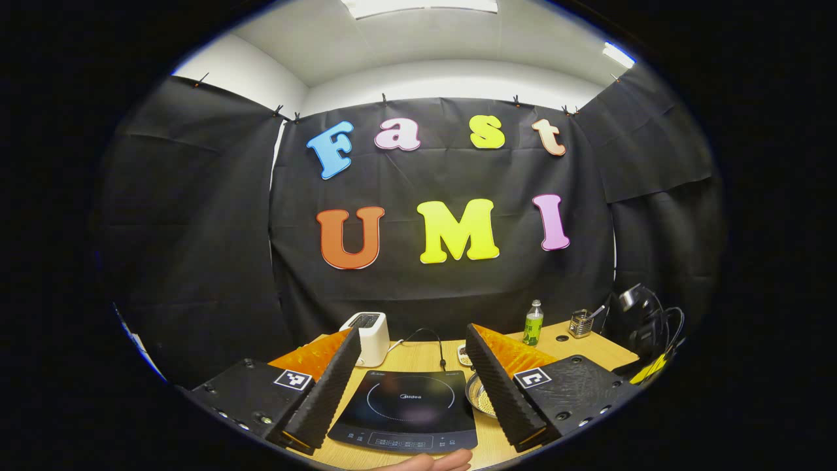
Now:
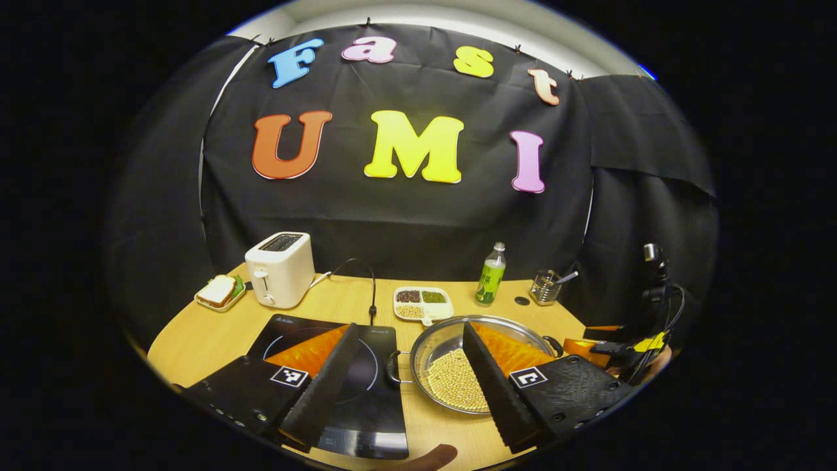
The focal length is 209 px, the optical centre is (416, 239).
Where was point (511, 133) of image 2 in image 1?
[533, 200]
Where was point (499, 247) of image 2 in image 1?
[536, 303]
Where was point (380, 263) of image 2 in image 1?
[444, 329]
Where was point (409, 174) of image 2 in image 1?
[457, 257]
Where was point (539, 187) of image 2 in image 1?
[565, 242]
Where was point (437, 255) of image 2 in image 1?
[490, 317]
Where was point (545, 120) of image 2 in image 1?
[558, 173]
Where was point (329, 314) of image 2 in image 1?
[409, 367]
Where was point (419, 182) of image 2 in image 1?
[466, 262]
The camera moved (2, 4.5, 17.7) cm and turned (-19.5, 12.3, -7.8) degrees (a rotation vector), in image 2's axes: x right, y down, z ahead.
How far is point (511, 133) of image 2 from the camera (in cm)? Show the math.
Same point in image 1: (533, 200)
Lens distortion: too large to triangulate
Estimated depth ≈ 68.7 cm
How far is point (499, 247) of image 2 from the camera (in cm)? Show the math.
Same point in image 1: (536, 303)
Lens distortion: too large to triangulate
Estimated depth ≈ 51.5 cm
